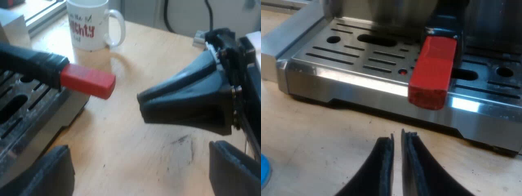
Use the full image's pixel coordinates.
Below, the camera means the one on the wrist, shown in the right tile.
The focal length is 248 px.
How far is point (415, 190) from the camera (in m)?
0.080
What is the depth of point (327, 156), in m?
0.277
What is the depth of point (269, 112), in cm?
32.6
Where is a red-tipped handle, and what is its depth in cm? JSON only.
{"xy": [433, 71], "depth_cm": 14.0}
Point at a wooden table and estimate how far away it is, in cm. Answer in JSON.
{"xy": [322, 134], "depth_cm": 29.8}
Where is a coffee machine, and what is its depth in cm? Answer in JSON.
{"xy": [383, 96], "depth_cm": 27.8}
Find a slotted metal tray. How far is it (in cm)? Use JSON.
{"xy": [355, 57], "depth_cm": 31.4}
